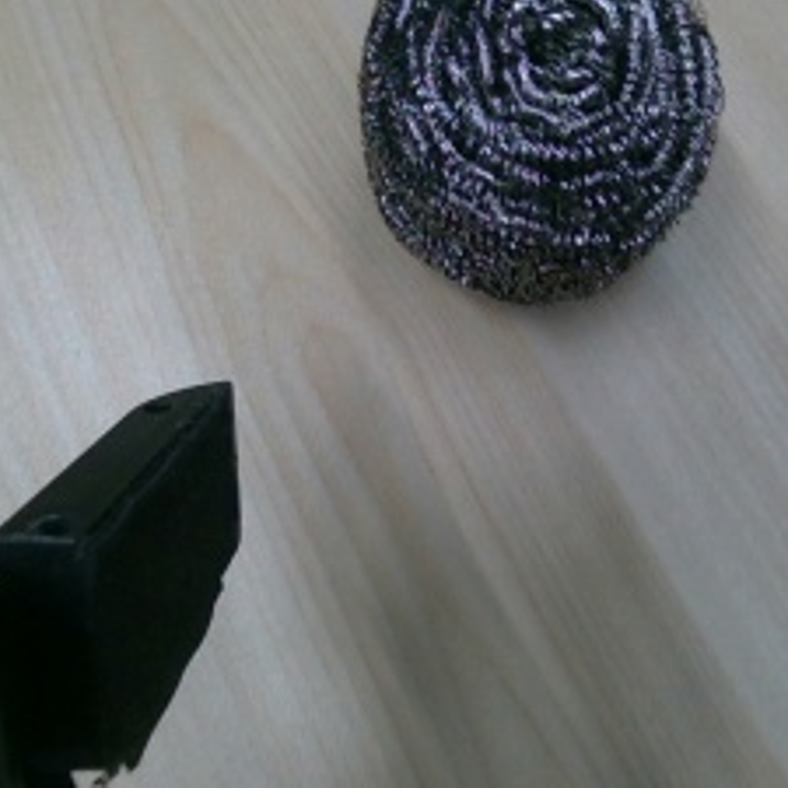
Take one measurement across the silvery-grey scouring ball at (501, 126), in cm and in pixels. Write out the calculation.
True span ≈ 5.6 cm
Edges: (362, 126), (716, 126)
Apparent span = 716 - 362 = 354 px
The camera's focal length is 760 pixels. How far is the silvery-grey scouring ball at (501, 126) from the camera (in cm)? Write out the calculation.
Distance from the camera = focal length × true span / apparent span = 760 × 5.6 / 354 = 12.0 cm
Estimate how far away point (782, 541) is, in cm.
13.8
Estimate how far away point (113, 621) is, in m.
0.065
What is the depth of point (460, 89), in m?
0.116
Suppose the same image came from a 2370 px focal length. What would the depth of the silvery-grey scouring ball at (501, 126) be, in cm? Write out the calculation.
Distance from the camera = focal length × true span / apparent span = 2370 × 5.6 / 354 = 37.5 cm
